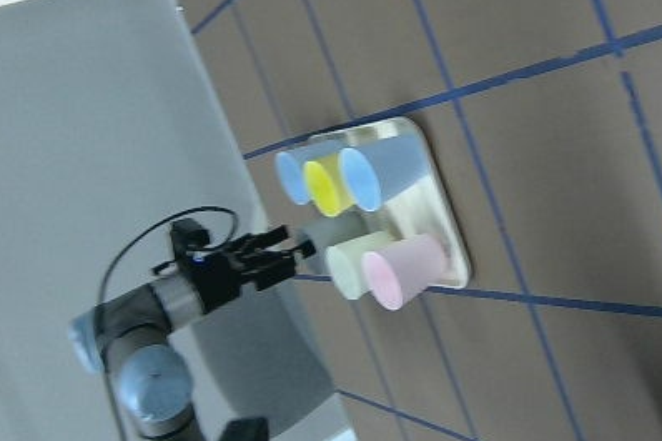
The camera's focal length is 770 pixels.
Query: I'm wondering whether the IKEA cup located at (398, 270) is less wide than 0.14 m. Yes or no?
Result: yes
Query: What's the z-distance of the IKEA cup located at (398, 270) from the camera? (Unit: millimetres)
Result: 911
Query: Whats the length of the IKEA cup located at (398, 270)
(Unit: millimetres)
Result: 102
